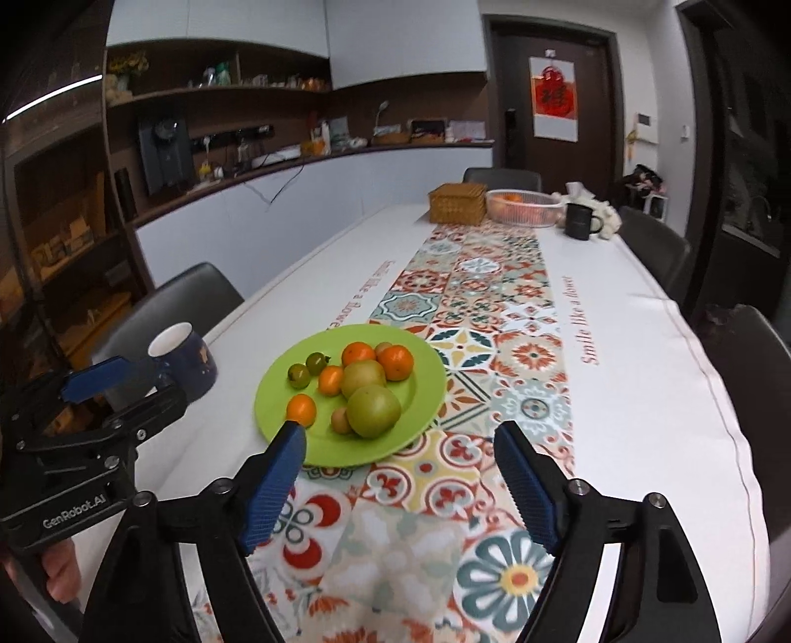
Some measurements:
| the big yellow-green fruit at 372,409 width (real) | 4.8 centimetres. |
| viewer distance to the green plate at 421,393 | 31.5 centimetres. |
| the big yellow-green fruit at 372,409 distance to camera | 26.2 centimetres. |
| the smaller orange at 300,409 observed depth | 28.8 centimetres. |
